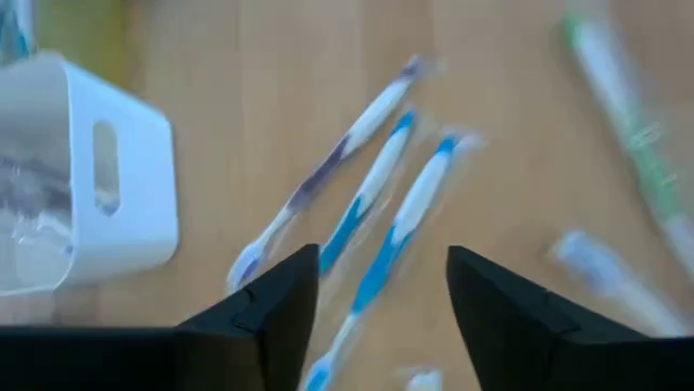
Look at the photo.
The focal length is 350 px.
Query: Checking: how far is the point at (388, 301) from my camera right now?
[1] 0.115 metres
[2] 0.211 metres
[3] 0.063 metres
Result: 2
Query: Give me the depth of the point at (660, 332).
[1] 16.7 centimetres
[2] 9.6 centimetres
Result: 1
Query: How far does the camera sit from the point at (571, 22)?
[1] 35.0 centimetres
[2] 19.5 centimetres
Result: 2
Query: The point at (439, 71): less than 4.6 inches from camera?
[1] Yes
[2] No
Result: 2
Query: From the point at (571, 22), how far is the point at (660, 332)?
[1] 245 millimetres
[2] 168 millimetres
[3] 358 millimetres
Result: 2
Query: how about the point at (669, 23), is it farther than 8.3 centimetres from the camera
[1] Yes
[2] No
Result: 1
